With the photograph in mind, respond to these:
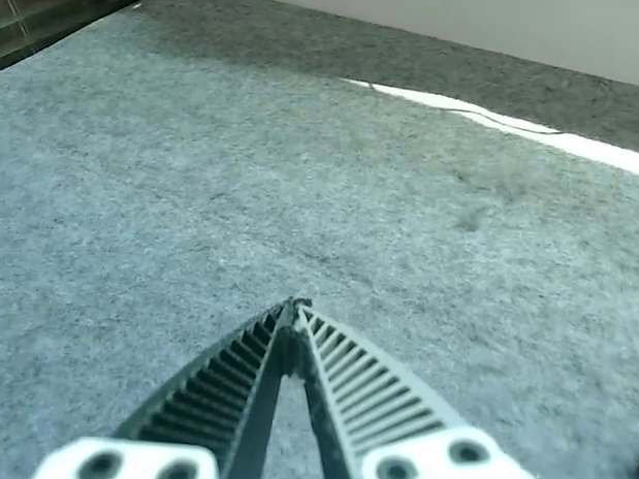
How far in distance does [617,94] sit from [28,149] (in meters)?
0.468

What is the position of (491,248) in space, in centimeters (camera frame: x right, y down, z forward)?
(10.3, 0.5, 27.7)

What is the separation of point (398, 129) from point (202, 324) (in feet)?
0.687

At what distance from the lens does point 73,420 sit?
0.214 metres

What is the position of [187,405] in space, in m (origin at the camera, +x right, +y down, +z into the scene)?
(-0.025, 0.032, 0.090)

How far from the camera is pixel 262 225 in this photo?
0.292 meters

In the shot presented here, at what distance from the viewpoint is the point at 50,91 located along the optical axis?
396 millimetres

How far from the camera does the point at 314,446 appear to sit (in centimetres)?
20.6

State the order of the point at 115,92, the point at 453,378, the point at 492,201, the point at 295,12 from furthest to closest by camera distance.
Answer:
1. the point at 295,12
2. the point at 115,92
3. the point at 492,201
4. the point at 453,378

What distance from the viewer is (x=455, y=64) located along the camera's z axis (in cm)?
41.8

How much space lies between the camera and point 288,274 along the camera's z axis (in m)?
0.268

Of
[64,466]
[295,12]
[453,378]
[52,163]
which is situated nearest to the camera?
[64,466]

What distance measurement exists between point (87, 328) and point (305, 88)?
0.839ft

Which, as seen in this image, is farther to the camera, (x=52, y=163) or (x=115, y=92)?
(x=115, y=92)

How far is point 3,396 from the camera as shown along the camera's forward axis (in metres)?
0.222

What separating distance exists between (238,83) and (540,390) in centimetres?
32.5

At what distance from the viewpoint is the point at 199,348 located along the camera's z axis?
237mm

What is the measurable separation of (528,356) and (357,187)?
5.79 inches

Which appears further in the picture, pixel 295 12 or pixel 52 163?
pixel 295 12

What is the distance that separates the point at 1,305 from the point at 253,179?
6.44 inches

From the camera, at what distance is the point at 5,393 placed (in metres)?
0.223

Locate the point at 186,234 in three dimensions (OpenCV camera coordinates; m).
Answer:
(-0.082, -0.003, 0.288)

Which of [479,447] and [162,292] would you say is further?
[162,292]
